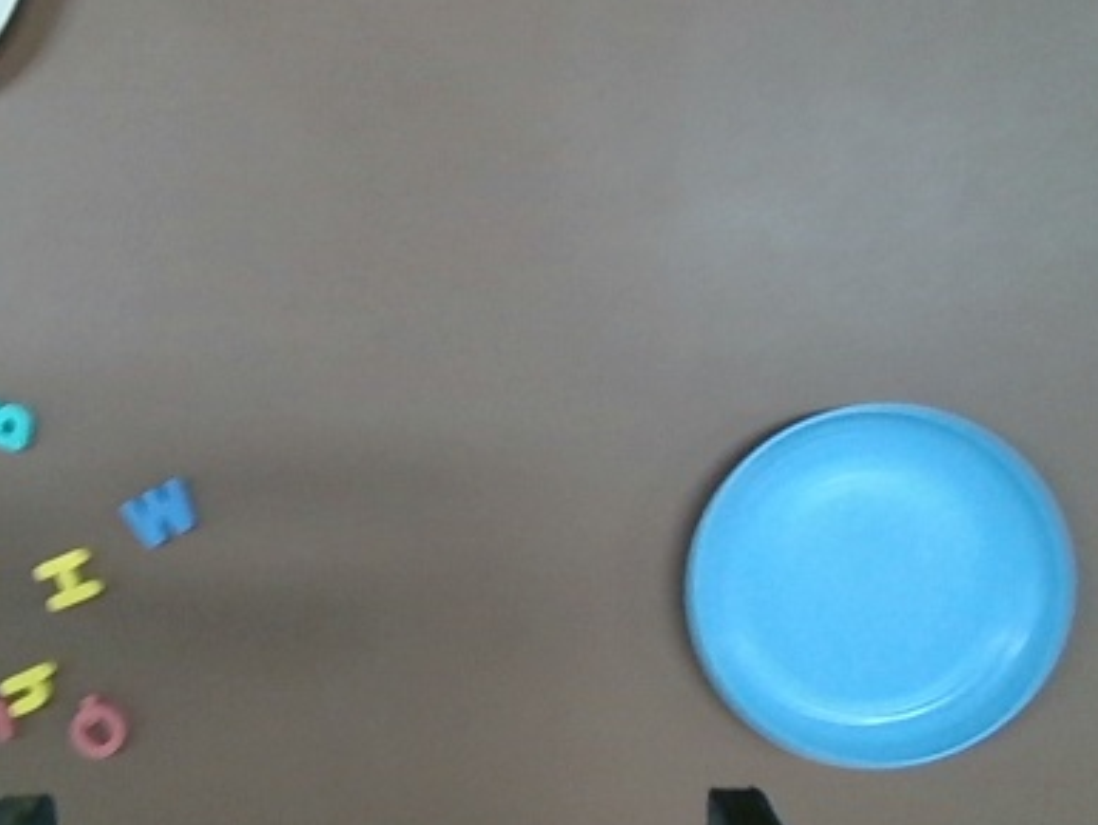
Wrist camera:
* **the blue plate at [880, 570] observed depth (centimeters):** 60.2
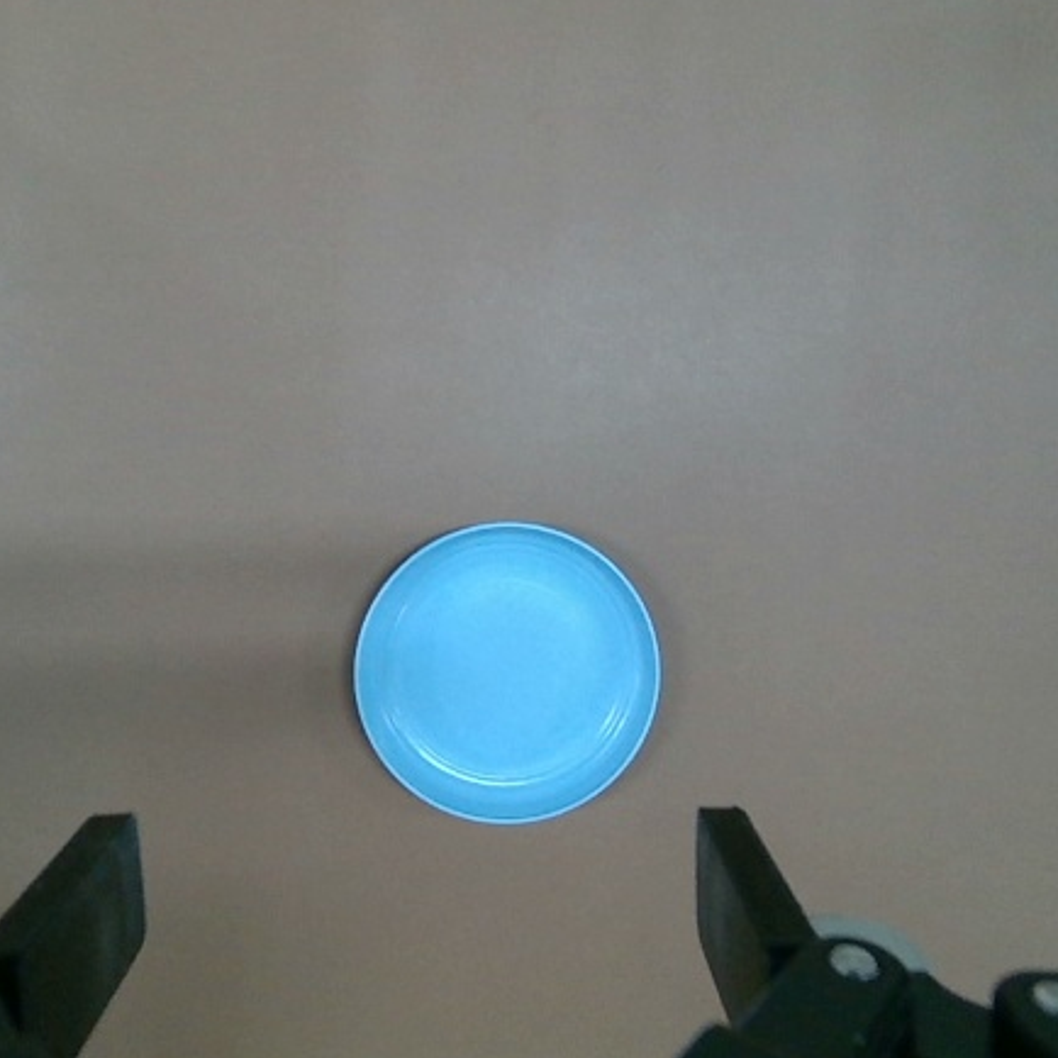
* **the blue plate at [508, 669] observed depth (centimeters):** 62.6
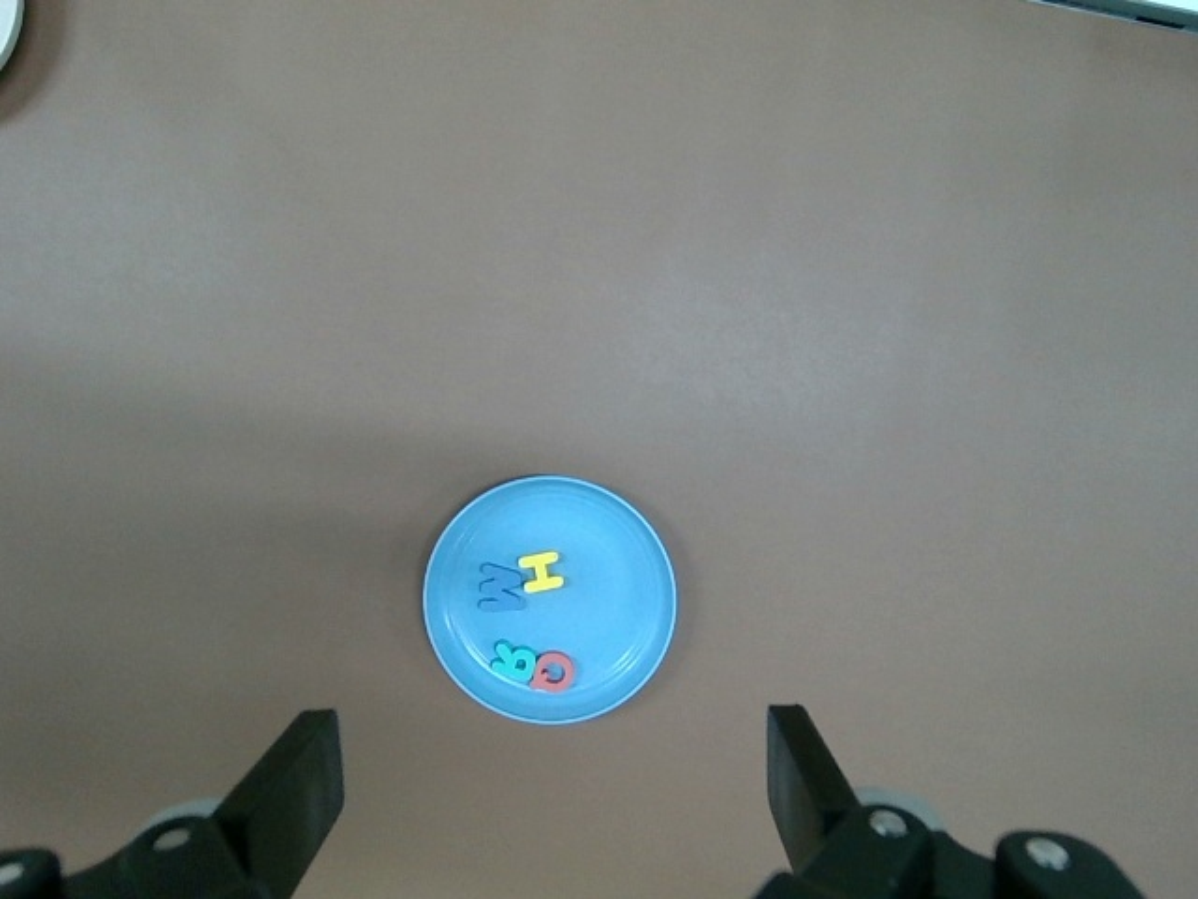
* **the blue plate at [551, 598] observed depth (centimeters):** 58.2
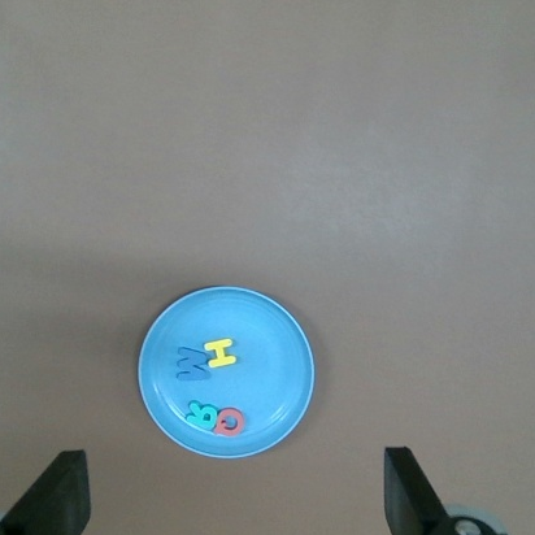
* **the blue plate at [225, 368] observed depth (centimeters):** 58.3
